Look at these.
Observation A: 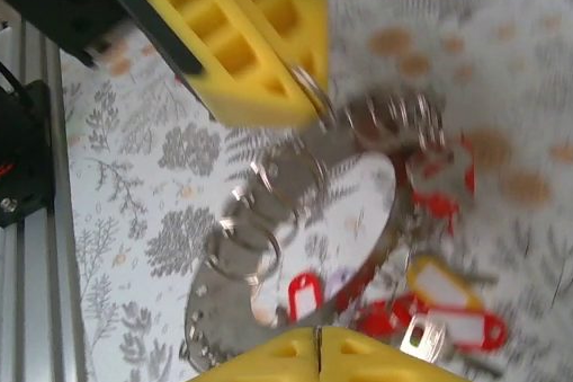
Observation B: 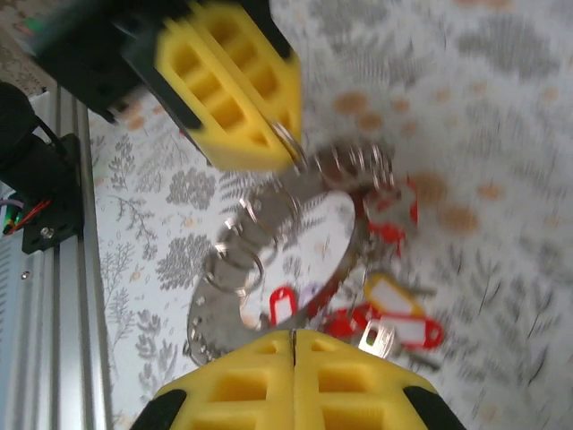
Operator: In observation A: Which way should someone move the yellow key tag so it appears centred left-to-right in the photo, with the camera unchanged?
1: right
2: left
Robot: 2
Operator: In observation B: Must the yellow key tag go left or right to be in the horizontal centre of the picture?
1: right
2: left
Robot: 2
